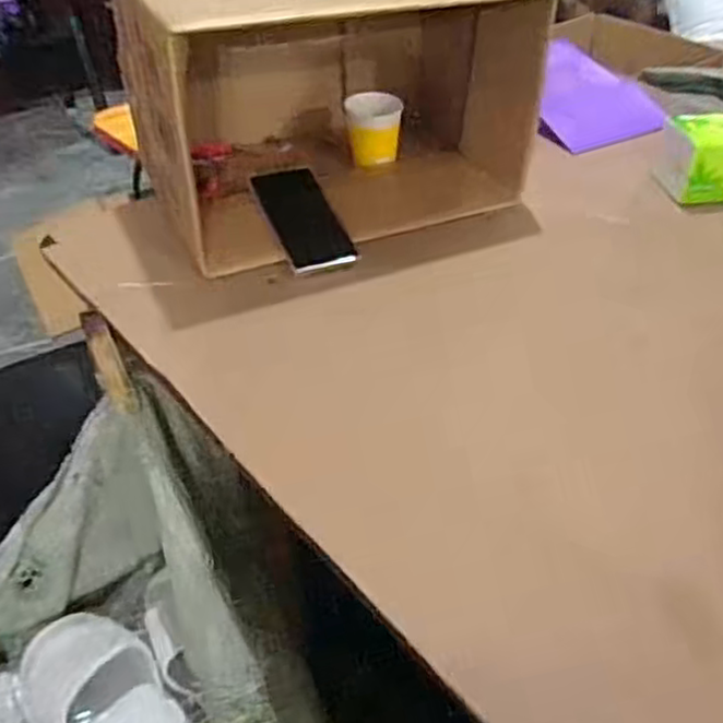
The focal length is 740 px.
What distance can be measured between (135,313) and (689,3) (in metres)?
2.304

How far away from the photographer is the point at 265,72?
1.020 meters

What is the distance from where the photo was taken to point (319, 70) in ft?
3.391

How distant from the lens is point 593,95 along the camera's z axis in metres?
1.161

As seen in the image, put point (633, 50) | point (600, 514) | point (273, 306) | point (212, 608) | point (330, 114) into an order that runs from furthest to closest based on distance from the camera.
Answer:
point (633, 50), point (330, 114), point (273, 306), point (600, 514), point (212, 608)

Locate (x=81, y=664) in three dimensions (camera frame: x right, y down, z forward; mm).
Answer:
(-270, 297, 726)

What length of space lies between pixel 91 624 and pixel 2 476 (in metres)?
0.276

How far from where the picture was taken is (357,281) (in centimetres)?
82.7

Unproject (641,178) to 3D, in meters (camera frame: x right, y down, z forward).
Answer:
(0.412, -0.264, 1.069)

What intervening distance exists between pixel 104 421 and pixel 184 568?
0.198 meters

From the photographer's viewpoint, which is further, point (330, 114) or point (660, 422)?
point (330, 114)

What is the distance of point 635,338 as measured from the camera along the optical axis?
75.9 centimetres

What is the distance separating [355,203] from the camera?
90.0 cm

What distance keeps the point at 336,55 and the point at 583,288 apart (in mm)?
484

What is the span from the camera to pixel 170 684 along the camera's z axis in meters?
0.721

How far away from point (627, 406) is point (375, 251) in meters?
0.322

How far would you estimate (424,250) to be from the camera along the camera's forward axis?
2.756ft

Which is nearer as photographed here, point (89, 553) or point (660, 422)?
point (660, 422)

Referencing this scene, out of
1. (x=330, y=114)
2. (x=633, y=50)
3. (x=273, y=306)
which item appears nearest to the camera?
(x=273, y=306)

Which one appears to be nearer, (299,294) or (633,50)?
(299,294)

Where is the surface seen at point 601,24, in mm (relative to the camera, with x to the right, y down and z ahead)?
(700, -966, 2164)

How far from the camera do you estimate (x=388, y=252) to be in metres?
0.837

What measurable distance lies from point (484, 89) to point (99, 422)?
0.605m
